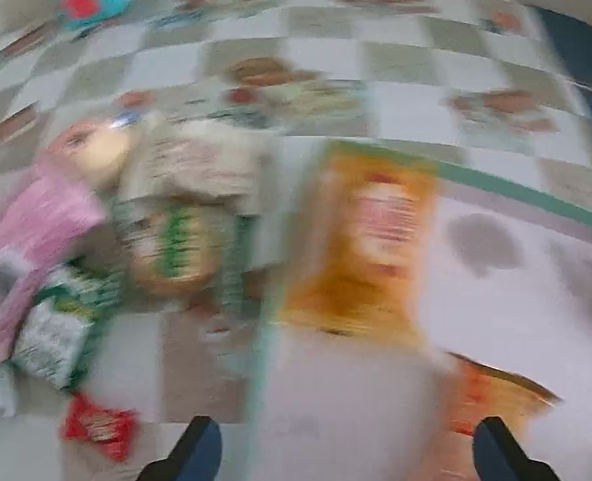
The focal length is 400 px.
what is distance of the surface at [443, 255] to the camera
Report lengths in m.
0.233 meters.

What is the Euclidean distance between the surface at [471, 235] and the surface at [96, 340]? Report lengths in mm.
236 millimeters.

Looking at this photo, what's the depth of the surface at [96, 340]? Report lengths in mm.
205 millimeters.

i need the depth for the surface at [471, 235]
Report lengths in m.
0.239 meters.

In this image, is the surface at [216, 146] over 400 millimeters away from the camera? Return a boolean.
False

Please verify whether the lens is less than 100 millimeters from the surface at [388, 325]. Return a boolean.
False

